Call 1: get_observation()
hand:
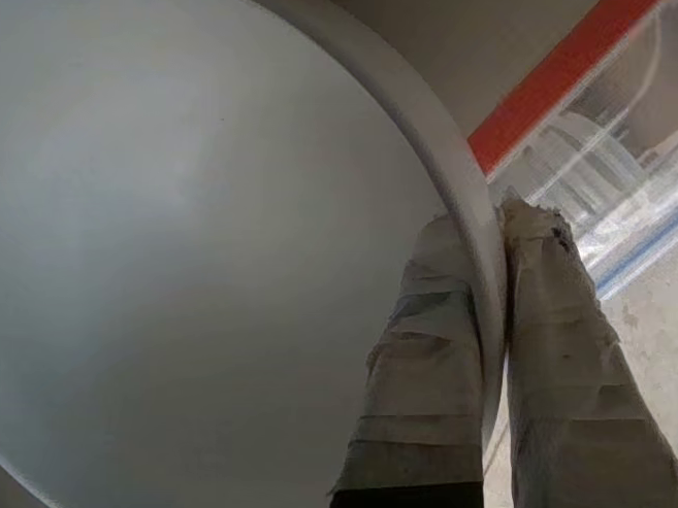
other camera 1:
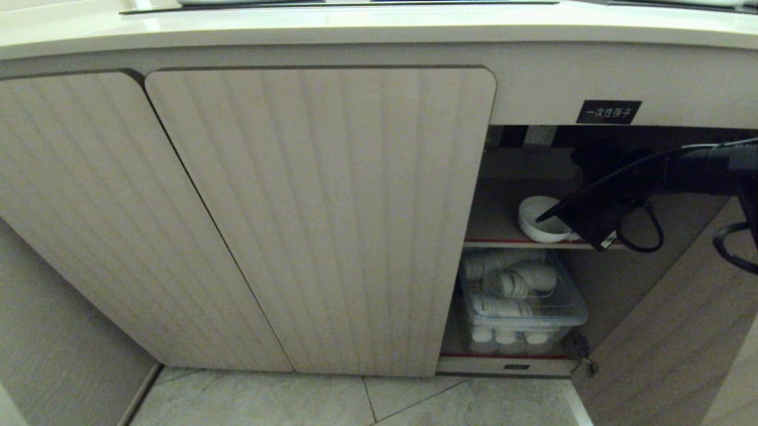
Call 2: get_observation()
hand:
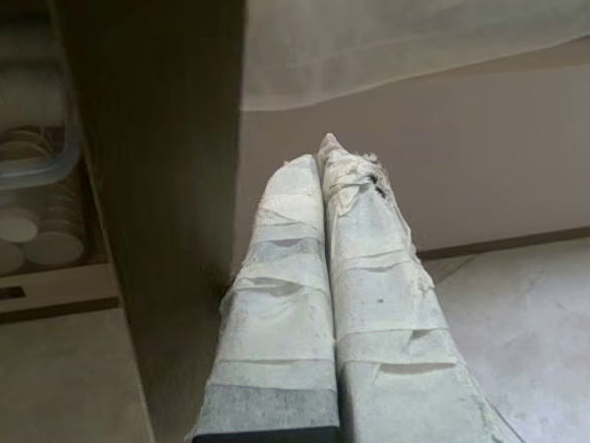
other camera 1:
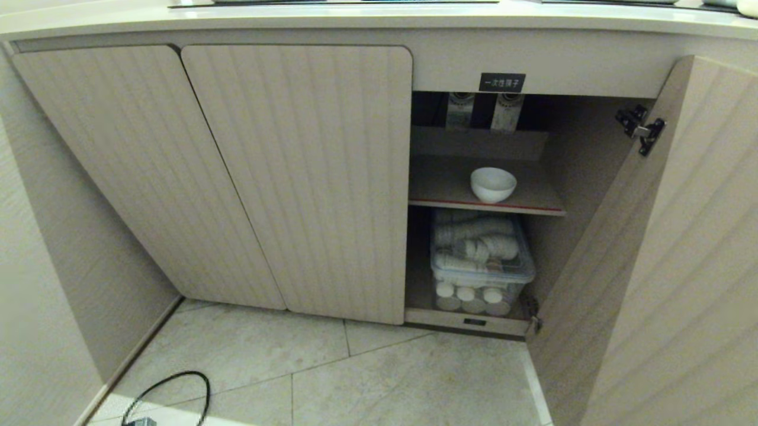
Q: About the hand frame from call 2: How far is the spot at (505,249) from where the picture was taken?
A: 110.4 centimeters
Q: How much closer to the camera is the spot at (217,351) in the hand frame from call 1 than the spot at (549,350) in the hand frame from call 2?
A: 81.5 centimeters
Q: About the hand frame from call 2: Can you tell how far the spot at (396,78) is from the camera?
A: 68.0 centimeters
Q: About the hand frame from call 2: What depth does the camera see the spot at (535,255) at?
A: 110.3 centimeters
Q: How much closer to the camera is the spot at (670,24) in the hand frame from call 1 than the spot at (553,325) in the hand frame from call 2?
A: 71.1 centimeters
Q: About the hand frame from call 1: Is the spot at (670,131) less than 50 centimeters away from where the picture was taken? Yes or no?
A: Yes
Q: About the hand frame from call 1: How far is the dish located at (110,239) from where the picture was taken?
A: 18.1 centimeters
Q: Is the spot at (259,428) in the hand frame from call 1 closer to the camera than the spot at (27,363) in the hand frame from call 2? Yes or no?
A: Yes
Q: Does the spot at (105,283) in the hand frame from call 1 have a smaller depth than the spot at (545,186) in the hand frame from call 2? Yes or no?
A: Yes
